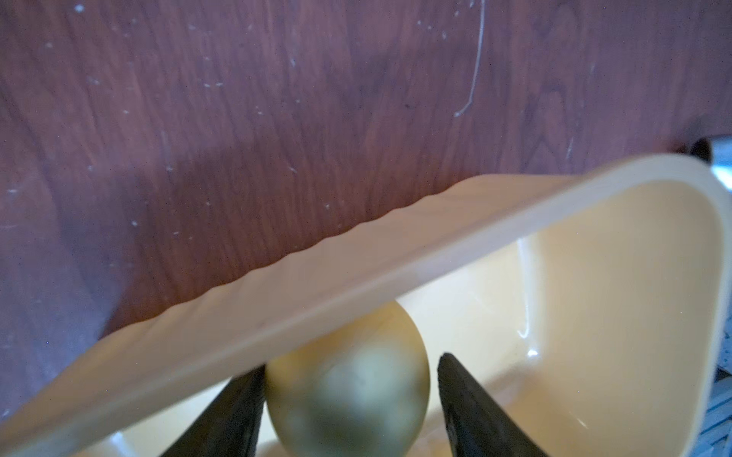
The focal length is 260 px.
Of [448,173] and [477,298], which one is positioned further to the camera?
[477,298]

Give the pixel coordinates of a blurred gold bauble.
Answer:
[349,400]

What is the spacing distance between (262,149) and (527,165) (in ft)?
0.42

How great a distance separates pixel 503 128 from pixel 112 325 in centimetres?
18.5

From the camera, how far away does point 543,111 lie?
12.6 centimetres

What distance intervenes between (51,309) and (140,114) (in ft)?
0.25

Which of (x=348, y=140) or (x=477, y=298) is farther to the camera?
(x=477, y=298)

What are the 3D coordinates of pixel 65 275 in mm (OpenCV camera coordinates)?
(-104, 17, 92)

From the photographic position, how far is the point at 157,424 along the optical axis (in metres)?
0.12

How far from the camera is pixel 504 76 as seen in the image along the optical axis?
0.12 m

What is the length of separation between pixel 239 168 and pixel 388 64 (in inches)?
2.77

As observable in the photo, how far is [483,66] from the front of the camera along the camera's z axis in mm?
113

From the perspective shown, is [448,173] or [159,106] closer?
[159,106]

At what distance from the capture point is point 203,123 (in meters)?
0.09

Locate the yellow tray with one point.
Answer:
[356,276]

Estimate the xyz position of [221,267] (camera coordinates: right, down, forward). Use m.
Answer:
(-0.055, 0.016, 0.106)

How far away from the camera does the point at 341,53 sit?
9.8cm

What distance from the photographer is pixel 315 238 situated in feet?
0.37

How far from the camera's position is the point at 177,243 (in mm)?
100
